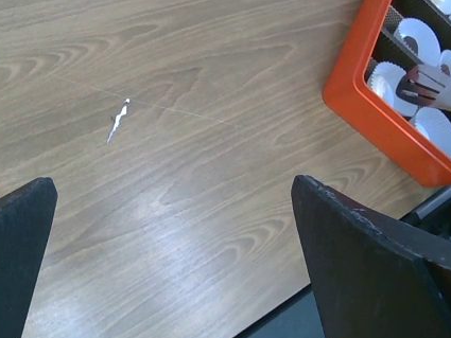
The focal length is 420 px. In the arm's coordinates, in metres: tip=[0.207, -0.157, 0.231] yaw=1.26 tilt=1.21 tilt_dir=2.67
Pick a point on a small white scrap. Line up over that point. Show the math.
Small white scrap: pixel (124, 109)
Going straight down, the gripper lands at: (74, 229)
Offset right in the picture ≈ 0.040 m
Offset up in the picture ≈ 0.112 m
Picture right, in the arm's axes = (cos(yaw), sin(yaw)) = (cos(1.26), sin(1.26)) = (0.306, 0.952)
Picture up, in the arm's axes = (-sin(yaw), cos(yaw)) = (-0.952, 0.306)
Move = offset right × picture right + offset up × picture up = 0.040 × (0.306, 0.952) + 0.112 × (-0.952, 0.306) = (-0.094, 0.072) m
New position = tip + move = (0.207, -0.157) + (-0.094, 0.072) = (0.113, -0.085) m
Length of the move = √((-0.094)² + 0.072²) = 0.118 m
Lined up before the move (within 0.02 m)? 0.118 ≥ 0.02, so no
